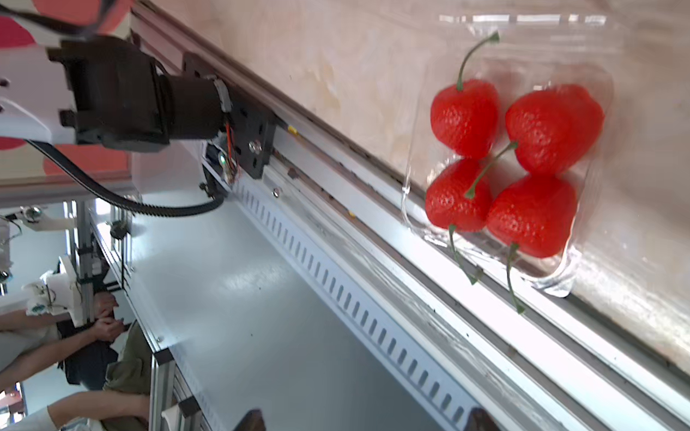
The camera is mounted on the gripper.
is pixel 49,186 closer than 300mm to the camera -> No
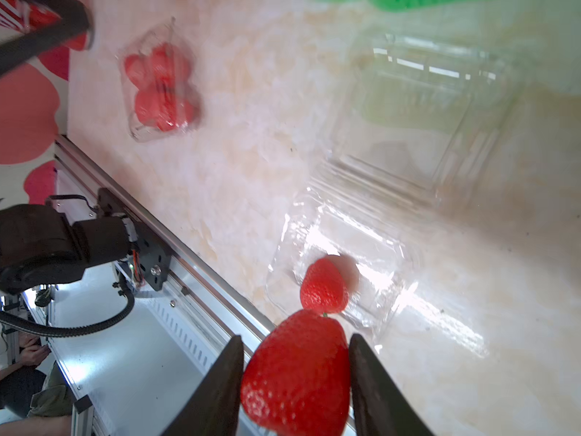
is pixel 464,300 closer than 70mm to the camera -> No
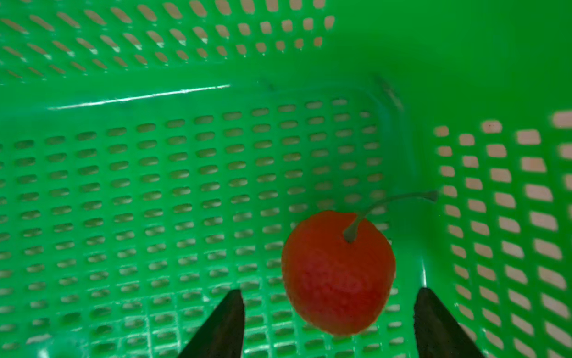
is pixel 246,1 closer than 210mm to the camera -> Yes
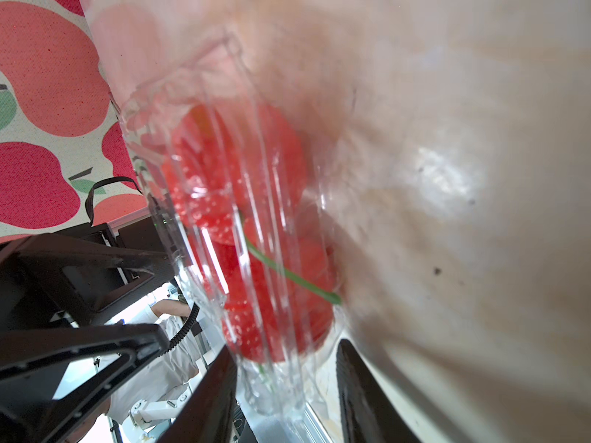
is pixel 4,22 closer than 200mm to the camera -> No
